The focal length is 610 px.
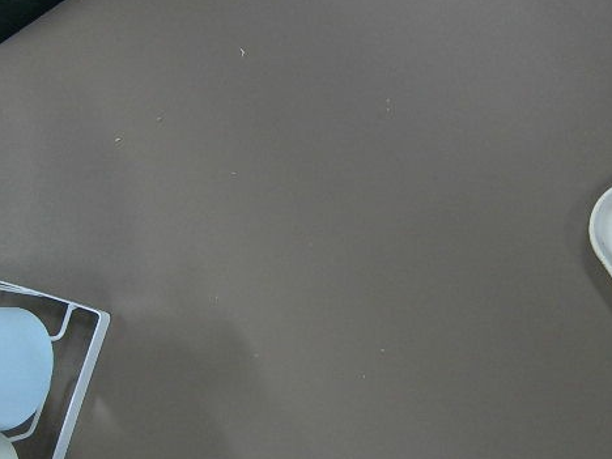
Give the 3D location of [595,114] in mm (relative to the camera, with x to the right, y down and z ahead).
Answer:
(203, -81, 422)

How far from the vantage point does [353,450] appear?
40.5 centimetres

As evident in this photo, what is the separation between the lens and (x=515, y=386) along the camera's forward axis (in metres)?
0.394

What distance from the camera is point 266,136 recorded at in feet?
1.522

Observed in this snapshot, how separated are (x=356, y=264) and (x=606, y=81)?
0.219m

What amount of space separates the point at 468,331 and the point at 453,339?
0.012 metres

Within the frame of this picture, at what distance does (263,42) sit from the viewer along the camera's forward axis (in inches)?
18.91

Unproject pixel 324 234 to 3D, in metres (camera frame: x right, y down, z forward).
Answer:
(0.014, 0.004, 0.440)

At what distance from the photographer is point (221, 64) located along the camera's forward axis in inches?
19.00

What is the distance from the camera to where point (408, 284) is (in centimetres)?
42.2

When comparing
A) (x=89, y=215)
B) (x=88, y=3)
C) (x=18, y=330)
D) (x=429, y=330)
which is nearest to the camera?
(x=18, y=330)

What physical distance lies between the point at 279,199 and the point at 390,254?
92 millimetres

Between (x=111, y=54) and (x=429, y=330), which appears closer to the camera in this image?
(x=429, y=330)

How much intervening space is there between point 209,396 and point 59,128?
0.245 meters

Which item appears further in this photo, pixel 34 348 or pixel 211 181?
pixel 211 181

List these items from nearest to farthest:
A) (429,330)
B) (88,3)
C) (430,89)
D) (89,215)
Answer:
1. (429,330)
2. (430,89)
3. (89,215)
4. (88,3)

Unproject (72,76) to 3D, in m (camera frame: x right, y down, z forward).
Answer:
(-0.187, -0.123, 0.504)

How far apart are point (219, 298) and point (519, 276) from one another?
21.3cm

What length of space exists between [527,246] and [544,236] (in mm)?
14

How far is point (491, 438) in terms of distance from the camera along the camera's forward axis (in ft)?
1.281

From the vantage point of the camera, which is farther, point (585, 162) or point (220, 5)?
point (220, 5)

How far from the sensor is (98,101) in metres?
0.495

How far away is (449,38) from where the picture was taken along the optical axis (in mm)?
453
